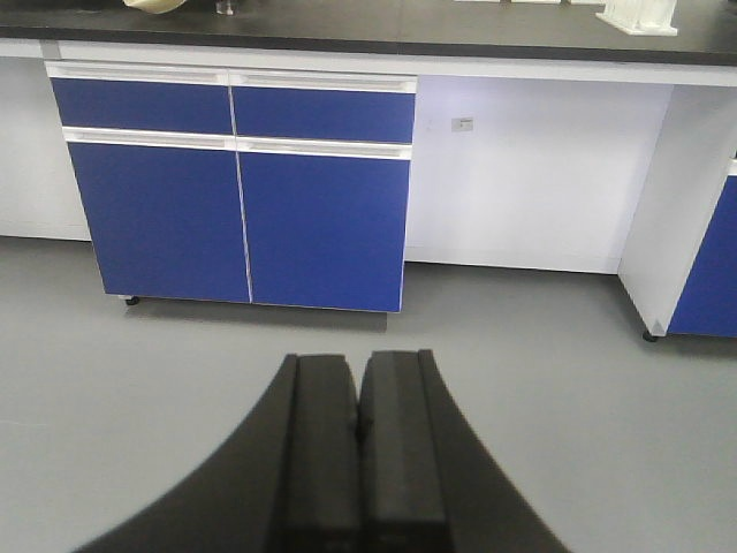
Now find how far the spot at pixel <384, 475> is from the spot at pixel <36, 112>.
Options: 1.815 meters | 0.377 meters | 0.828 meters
1.815 meters
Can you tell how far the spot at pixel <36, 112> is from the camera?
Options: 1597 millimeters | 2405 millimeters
1597 millimeters
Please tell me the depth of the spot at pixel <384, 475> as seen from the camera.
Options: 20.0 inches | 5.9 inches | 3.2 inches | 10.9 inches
3.2 inches
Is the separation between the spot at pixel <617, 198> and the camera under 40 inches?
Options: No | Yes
No
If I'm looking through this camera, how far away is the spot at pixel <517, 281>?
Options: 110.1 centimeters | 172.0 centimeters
172.0 centimeters
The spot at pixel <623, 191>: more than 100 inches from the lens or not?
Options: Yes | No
No
